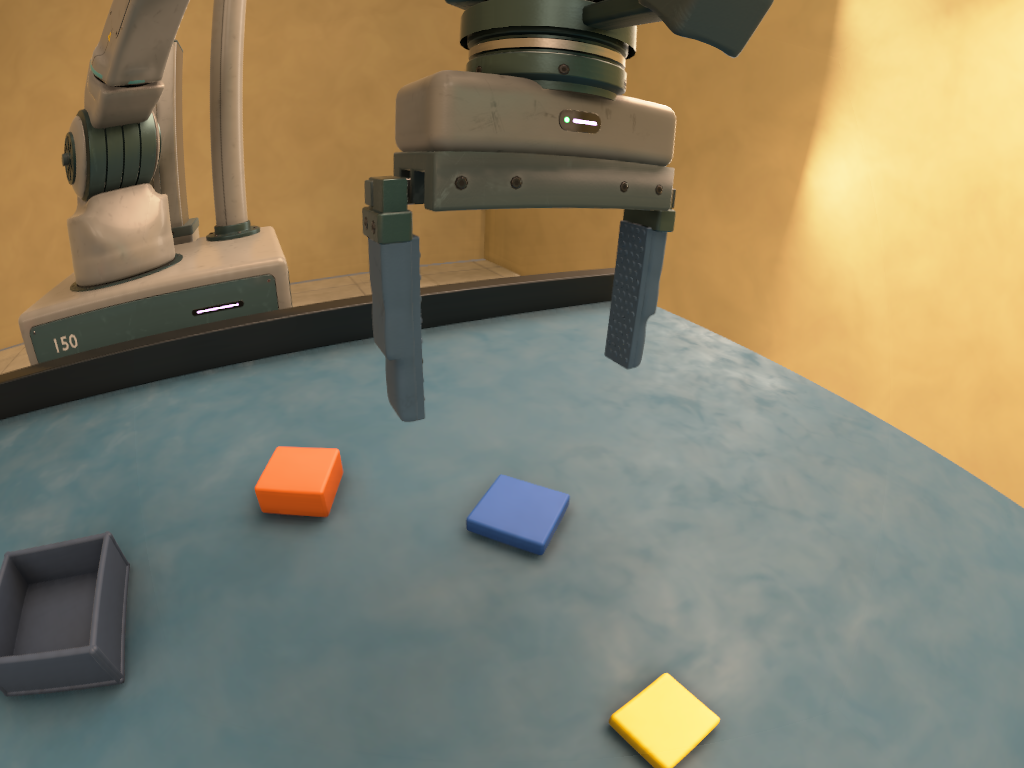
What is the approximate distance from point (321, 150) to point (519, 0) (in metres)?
4.02

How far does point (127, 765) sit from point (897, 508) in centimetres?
47.5

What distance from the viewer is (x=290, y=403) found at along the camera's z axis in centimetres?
37.0

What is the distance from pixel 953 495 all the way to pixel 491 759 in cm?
40.1

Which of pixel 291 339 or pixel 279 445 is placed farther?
pixel 291 339

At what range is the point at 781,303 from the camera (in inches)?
79.65

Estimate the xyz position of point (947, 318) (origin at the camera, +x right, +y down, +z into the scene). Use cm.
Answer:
(168.5, -25.3, 131.4)

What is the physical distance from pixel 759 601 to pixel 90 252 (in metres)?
0.69

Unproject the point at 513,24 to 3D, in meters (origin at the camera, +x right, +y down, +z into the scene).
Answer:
(0.001, -0.120, 0.130)

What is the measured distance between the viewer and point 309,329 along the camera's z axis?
0.46 meters

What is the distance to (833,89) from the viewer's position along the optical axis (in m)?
1.47

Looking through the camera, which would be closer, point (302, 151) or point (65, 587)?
point (65, 587)

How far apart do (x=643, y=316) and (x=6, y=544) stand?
432 millimetres

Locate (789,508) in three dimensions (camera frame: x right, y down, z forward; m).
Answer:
(0.185, 0.083, 0.277)

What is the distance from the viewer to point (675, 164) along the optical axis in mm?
2374

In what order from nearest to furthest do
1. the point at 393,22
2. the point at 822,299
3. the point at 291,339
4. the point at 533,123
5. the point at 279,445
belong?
the point at 533,123 < the point at 279,445 < the point at 291,339 < the point at 822,299 < the point at 393,22

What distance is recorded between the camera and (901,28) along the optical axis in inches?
42.54

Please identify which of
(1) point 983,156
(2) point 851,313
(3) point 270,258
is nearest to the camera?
(3) point 270,258

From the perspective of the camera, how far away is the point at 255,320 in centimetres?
42.8

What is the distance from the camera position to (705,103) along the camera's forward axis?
6.810 feet

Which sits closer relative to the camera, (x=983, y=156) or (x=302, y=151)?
(x=983, y=156)

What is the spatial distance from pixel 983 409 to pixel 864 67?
4.761 feet

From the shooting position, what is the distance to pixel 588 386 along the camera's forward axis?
16.54 inches
